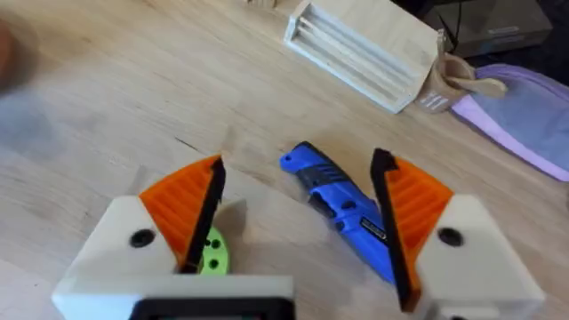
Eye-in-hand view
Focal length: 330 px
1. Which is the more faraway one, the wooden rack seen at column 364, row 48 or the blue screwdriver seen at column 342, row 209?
The wooden rack
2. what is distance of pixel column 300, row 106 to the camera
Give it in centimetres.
41.9 cm
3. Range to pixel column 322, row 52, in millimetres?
439 mm
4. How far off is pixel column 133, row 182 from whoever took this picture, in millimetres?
351 mm
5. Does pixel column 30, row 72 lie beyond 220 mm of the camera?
Yes
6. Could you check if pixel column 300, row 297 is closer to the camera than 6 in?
No
